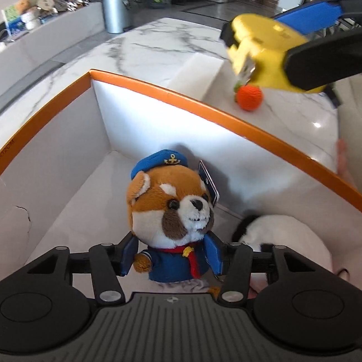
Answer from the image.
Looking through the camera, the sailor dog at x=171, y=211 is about 0.123 m away.
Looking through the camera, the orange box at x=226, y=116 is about 0.114 m away.
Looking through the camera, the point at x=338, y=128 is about 0.299 m away.
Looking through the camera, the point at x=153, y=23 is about 0.486 m away.
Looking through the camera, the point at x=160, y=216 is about 0.123 m away.
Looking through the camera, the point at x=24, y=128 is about 0.122 m away.
